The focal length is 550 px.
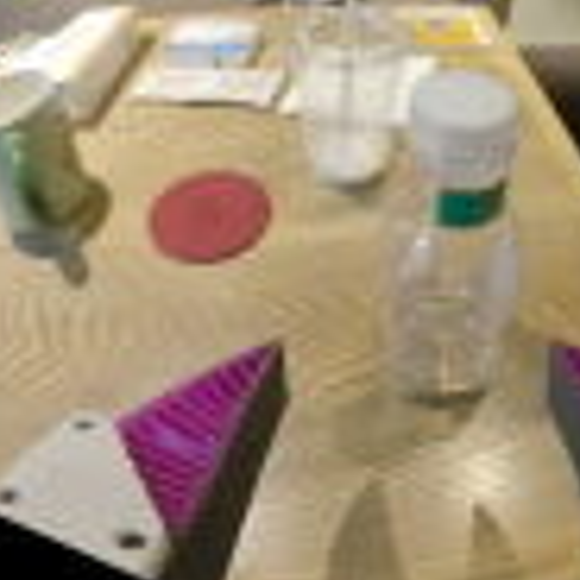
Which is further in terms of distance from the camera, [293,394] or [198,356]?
[198,356]

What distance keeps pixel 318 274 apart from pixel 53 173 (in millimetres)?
198

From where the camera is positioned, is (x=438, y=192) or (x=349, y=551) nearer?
(x=438, y=192)

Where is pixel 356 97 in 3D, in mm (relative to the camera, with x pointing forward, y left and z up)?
(326, -39, 118)

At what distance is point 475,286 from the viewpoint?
0.707ft

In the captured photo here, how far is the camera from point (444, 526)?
0.771 feet

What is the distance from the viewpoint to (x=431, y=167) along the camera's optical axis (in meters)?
0.18

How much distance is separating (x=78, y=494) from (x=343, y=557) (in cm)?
17.3

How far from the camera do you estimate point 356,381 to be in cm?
29.4

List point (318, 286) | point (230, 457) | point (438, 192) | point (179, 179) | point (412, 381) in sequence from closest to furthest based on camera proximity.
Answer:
1. point (230, 457)
2. point (438, 192)
3. point (412, 381)
4. point (318, 286)
5. point (179, 179)

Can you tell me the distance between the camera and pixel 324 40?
34.2 centimetres

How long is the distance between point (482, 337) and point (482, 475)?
7.2 cm

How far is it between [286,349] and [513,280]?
0.14 metres

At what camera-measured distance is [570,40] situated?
187.4 centimetres

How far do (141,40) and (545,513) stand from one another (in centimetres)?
60.5

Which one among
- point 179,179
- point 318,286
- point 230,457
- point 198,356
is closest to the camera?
point 230,457

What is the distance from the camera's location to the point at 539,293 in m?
0.31

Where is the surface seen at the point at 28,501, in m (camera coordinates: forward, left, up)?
(0.089, 0.051, -0.043)

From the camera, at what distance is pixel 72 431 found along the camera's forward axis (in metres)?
0.11

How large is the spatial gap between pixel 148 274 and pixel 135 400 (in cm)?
9.2

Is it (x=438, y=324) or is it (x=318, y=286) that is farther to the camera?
(x=318, y=286)

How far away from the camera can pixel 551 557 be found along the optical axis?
0.698 feet

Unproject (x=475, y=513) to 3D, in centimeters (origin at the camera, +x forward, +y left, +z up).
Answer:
(23.6, -7.9, -11.0)
